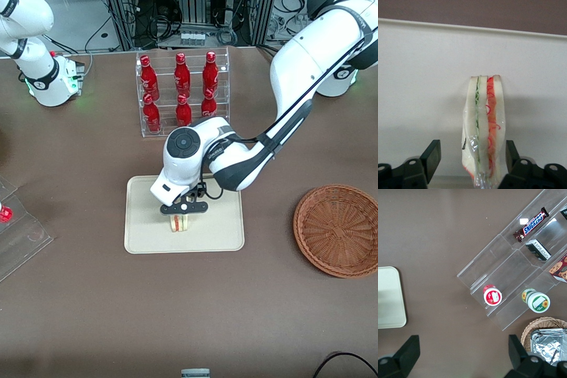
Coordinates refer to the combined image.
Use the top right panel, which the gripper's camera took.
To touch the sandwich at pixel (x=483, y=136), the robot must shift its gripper 0.010 m to the right, 0.001 m up and 0.022 m forward.
